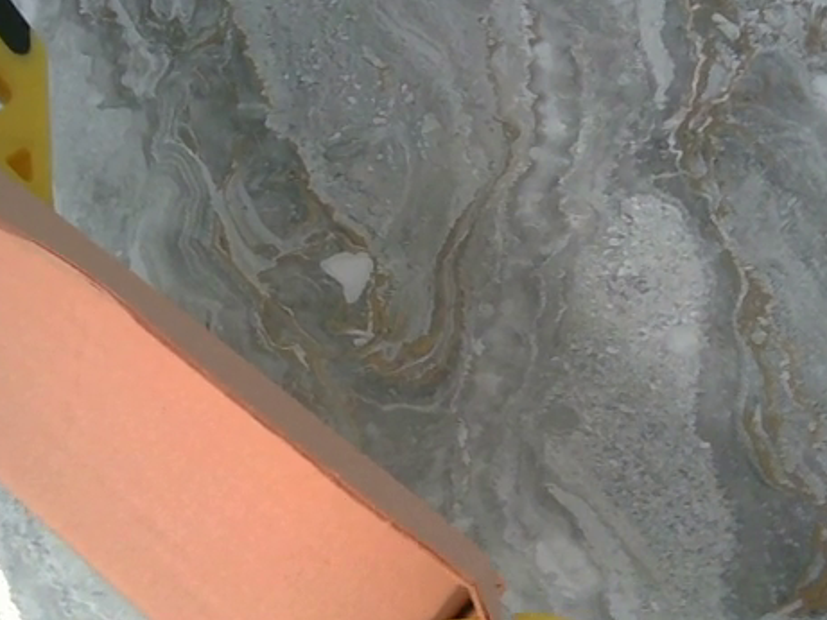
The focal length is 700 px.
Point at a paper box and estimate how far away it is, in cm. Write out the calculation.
Location: (280, 558)
Endpoints: (91, 562), (248, 364)
Size in the image = √((248 − 91)² + (562 − 364)²) = 253 px
Real size ≈ 4.2 cm
Depth = focal length × real size ÷ size in the image = 700 × 4.2 ÷ 253 = 11.6 cm
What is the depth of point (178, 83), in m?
0.296
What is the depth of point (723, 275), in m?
0.269
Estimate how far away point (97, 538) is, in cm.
11.6
